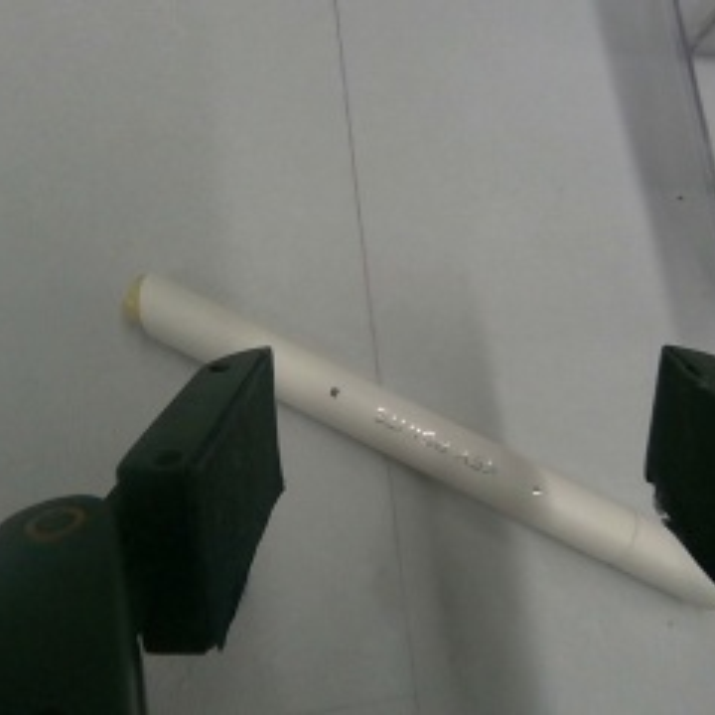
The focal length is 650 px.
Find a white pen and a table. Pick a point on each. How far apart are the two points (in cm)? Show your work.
White pen: pixel (418, 433), depth ≈ 13.8 cm
Table: pixel (1, 180), depth ≈ 14.8 cm
Difference across the image ≈ 11.1 cm
Depth difference = 14.8 − 13.8 = 1.0 cm
Distance = √(difference across the image² + depth difference²) = √(11.1² + 1.0²) = 11.1 cm
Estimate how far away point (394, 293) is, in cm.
15.6
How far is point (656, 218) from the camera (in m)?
0.171
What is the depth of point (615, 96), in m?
0.178
